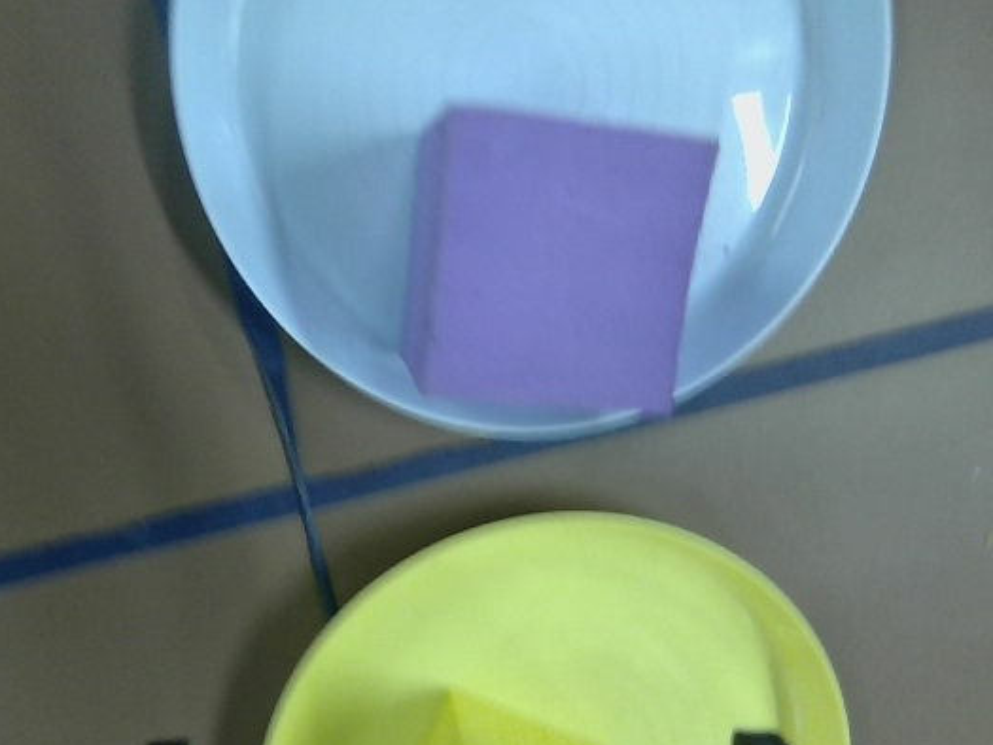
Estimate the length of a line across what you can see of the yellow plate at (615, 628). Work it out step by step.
Real size: about 17.5 cm
Edges: (280, 701), (842, 701)
Size in the image = 842 - 280 = 562 px
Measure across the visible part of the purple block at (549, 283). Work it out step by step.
Real size: about 5.9 cm
Edges: (532, 405), (572, 123)
Size in the image = sqrt((572 - 532)^2 + (405 - 123)^2) = 285 px
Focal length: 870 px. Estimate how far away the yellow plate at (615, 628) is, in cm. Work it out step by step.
Distance = focal length * real size / size in the image = 870 * 17.5 / 562 = 27.1 cm
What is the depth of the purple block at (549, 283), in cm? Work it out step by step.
Distance = focal length * real size / size in the image = 870 * 5.9 / 285 = 18.0 cm
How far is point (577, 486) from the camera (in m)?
0.272
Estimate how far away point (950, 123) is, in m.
0.257
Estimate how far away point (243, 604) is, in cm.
27.1
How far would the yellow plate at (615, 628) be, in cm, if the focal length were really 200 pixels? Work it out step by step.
Distance = focal length * real size / size in the image = 200 * 17.5 / 562 = 6.2 cm
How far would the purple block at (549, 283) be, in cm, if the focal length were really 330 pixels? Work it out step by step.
Distance = focal length * real size / size in the image = 330 * 5.9 / 285 = 6.8 cm
